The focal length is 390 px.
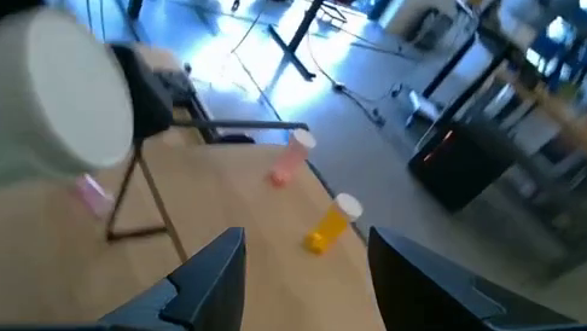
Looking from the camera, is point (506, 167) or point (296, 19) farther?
point (296, 19)

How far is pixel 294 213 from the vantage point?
396 millimetres

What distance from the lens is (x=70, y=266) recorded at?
0.394 meters

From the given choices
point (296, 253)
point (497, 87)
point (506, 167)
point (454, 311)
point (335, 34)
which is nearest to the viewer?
point (454, 311)

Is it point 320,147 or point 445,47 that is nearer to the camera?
point 320,147

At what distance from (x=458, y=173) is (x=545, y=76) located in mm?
1010

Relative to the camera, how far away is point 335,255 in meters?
0.384

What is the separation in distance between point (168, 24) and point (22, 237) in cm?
257.5

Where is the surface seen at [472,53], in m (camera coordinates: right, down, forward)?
(1.627, -1.016, 3.640)

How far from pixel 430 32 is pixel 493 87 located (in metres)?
2.367

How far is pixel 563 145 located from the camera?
318.0 centimetres

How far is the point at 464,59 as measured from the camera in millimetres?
3703

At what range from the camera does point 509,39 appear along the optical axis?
2971 mm

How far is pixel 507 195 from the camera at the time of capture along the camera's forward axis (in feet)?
9.759

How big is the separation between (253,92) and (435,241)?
4.861 ft

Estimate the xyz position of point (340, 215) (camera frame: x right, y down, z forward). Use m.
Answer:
(0.040, 0.044, 0.344)

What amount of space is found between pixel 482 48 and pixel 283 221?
3.779 metres

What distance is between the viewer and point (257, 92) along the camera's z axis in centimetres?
261.4

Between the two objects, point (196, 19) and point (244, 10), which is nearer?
point (196, 19)

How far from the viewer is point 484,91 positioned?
3150mm

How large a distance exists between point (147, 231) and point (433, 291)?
0.451 m

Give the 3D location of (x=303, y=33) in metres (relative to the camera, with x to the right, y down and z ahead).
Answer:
(0.080, -1.090, 3.260)

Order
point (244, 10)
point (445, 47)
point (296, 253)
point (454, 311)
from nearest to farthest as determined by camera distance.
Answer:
point (454, 311) → point (296, 253) → point (244, 10) → point (445, 47)
